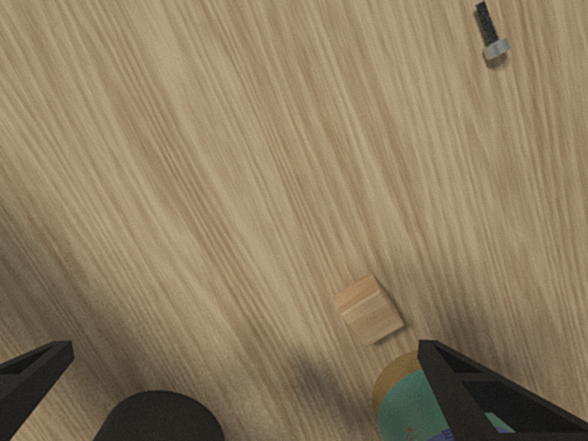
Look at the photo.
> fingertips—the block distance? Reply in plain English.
9.4 centimetres in a straight line.
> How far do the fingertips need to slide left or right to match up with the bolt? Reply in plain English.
9.0 centimetres to the right.
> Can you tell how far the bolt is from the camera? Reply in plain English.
Somewhere near 15.0 centimetres.
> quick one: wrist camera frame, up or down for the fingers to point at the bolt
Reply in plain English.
Needs to go up.
